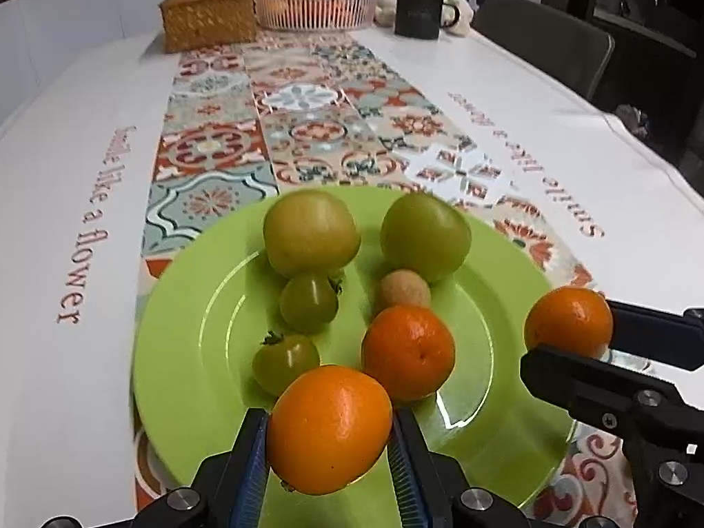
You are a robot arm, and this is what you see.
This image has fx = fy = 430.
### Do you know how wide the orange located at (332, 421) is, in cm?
Around 3.5 cm.

